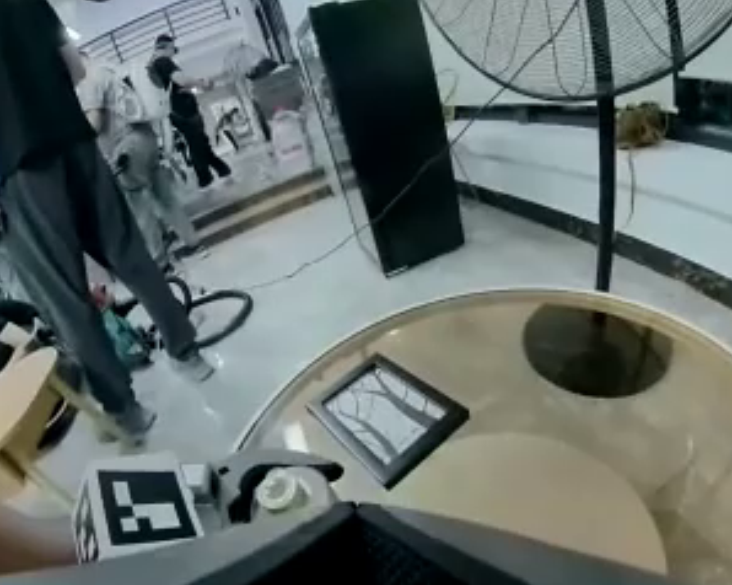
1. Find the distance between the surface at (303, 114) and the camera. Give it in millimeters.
3441 millimeters
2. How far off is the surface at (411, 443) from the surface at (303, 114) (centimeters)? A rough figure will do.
367 centimeters
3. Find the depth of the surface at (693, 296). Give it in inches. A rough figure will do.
41 inches
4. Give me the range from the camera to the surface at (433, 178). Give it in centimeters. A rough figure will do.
155 centimeters
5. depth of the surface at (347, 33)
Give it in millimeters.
1212 millimeters
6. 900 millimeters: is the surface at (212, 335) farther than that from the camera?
yes
